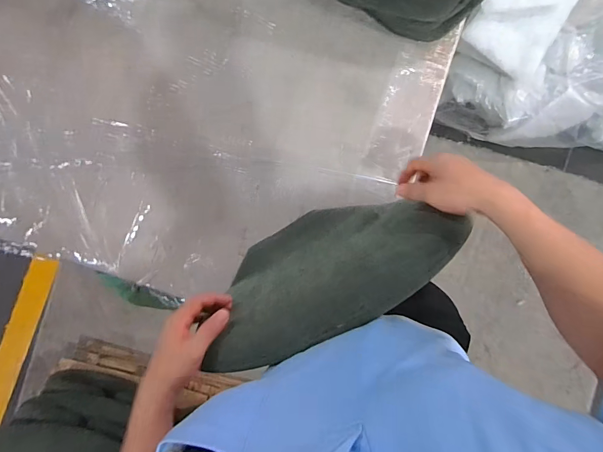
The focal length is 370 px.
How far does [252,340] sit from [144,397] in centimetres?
14.1

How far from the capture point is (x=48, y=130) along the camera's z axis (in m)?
0.720

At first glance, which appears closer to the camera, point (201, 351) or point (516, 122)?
point (201, 351)

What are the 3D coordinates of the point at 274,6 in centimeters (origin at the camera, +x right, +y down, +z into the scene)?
(-5.0, -41.4, 69.6)

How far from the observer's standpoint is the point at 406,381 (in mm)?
302

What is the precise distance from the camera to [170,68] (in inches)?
27.97

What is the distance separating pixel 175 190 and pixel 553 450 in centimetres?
64.5

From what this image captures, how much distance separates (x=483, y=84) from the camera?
1213mm

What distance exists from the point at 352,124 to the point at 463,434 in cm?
55.4

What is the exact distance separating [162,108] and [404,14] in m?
0.467

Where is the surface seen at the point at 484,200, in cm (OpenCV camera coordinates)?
(22.1, -3.1, 42.9)

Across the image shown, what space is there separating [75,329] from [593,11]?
7.087 ft

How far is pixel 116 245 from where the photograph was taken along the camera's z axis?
70.5 cm

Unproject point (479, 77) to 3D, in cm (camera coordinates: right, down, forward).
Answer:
(60.6, -50.7, 121.5)

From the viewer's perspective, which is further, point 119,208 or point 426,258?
point 119,208

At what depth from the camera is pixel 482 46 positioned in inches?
43.80

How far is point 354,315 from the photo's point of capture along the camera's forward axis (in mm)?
462

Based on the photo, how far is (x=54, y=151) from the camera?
28.02 inches

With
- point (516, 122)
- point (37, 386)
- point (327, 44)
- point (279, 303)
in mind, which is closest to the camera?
point (279, 303)

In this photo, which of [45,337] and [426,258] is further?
[45,337]

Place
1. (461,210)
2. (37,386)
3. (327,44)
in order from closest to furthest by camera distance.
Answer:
(461,210), (327,44), (37,386)

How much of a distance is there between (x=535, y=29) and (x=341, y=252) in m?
1.096

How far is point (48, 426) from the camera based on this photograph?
110.4cm
